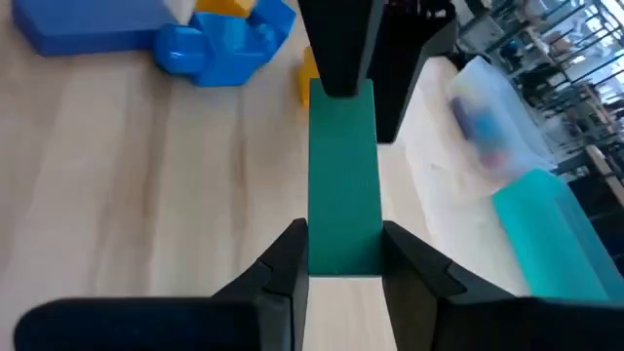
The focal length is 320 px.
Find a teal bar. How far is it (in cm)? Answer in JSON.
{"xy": [345, 223], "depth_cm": 9.9}
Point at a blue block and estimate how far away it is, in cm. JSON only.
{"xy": [70, 27], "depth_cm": 14.7}
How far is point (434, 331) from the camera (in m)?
0.063
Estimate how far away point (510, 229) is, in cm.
40.7
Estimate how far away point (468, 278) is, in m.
0.067
